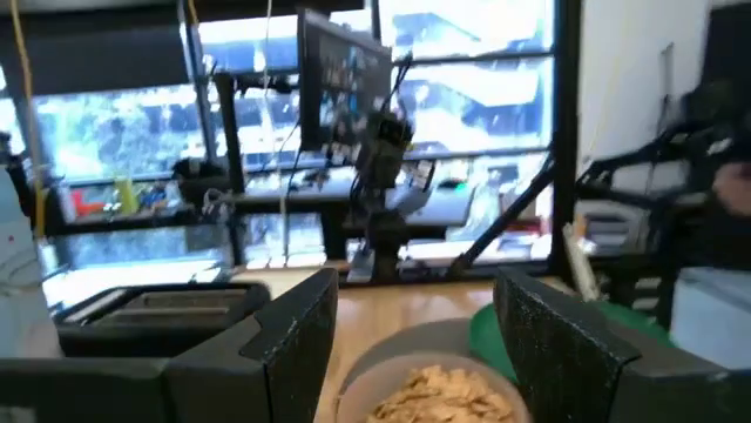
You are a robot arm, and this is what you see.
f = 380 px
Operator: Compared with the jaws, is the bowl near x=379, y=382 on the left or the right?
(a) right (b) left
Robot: b
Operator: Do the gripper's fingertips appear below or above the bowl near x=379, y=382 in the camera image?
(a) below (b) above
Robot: b
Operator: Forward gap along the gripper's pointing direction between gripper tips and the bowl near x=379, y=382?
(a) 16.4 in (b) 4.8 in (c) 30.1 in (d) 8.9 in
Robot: d
